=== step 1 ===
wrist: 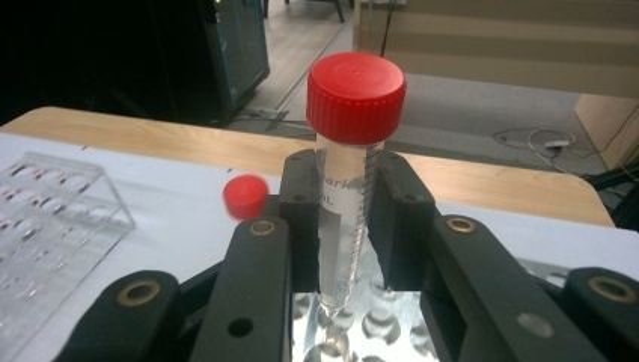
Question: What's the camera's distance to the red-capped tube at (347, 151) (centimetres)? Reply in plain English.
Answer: Its depth is about 7.8 cm.

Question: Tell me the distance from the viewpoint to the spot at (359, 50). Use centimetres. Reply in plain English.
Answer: It's about 137.8 cm away.

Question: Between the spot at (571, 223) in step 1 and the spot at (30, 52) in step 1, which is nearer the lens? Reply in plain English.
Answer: the spot at (571, 223) in step 1

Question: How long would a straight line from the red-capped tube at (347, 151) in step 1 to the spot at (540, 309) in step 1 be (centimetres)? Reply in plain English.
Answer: roughly 4.7 cm

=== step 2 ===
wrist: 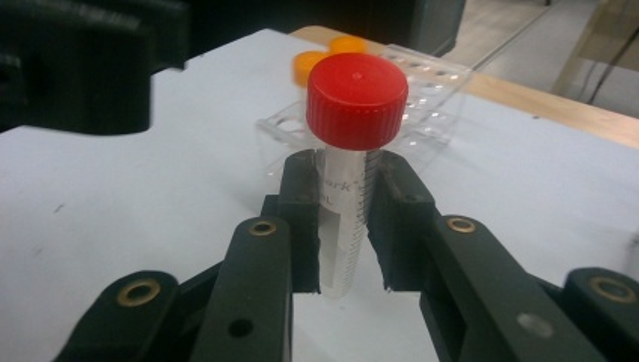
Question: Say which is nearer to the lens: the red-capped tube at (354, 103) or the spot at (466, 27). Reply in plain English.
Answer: The red-capped tube at (354, 103) is the nearer one.

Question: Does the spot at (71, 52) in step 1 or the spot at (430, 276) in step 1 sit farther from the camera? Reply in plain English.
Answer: It's the spot at (71, 52) in step 1.

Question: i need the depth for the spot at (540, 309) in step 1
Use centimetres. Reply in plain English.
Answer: Estimated at 5.0 cm.

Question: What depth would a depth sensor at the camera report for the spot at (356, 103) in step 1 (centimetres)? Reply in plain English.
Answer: Around 6.7 cm.

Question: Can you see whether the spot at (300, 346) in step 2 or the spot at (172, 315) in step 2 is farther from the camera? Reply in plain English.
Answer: It would be the spot at (300, 346) in step 2.

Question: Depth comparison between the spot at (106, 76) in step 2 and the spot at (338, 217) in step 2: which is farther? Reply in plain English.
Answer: That would be the spot at (338, 217) in step 2.

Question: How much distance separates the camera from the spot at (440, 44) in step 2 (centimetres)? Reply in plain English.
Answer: Its depth is about 171.5 cm.

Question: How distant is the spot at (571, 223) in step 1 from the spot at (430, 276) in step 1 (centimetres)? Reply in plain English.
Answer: It's about 31.2 cm.

